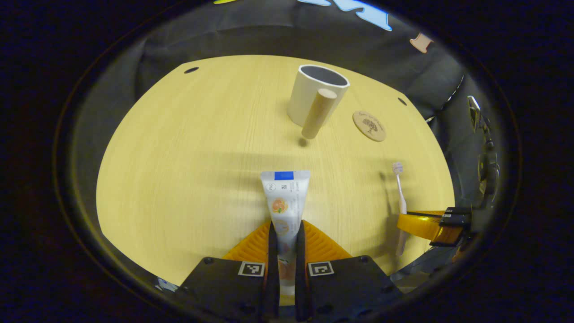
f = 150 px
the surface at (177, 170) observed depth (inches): 7
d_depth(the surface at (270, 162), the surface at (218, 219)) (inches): 2
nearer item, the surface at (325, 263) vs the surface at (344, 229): surface at (325, 263)
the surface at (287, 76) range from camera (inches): 13
